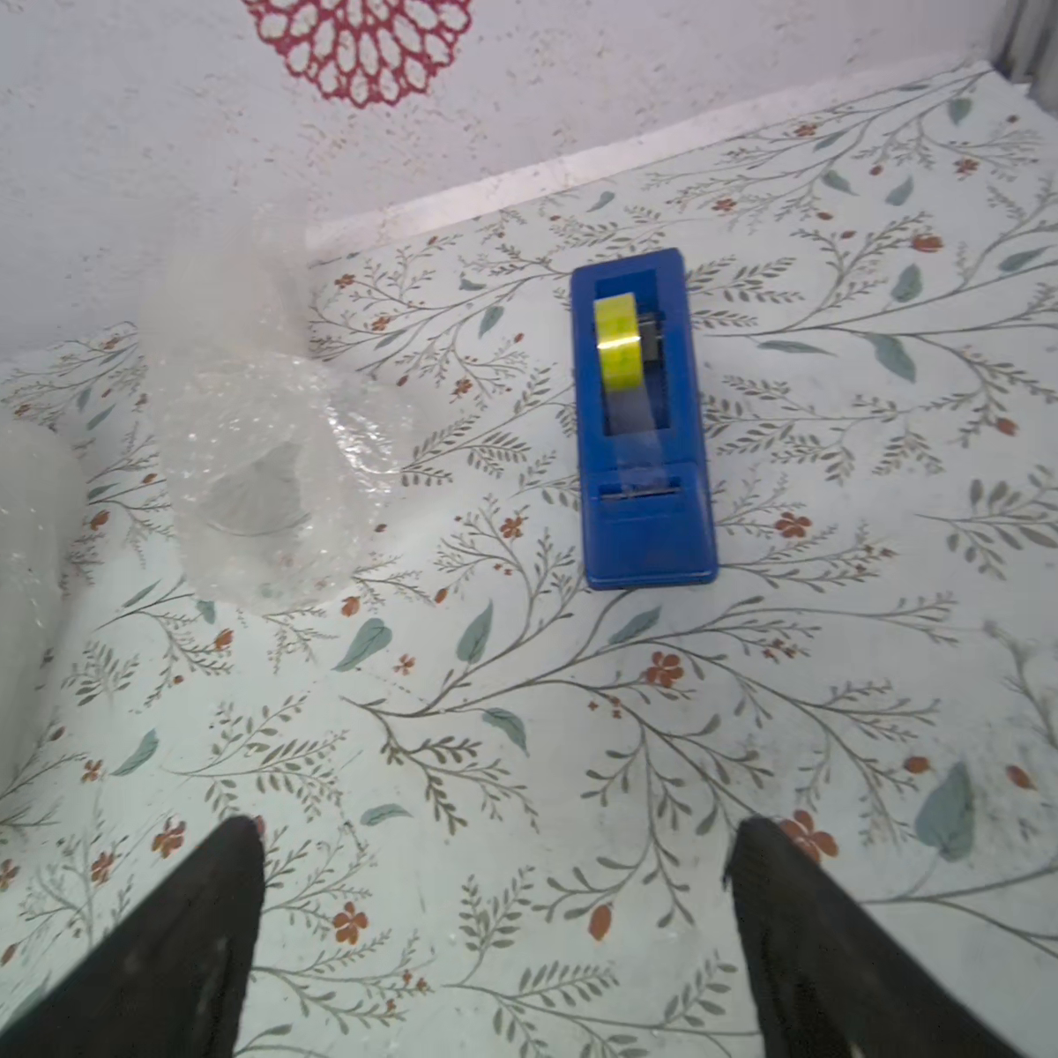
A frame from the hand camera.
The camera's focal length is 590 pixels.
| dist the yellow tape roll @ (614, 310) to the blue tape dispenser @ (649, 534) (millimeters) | 98 |
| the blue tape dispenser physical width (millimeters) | 54 |
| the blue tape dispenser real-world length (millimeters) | 156 |
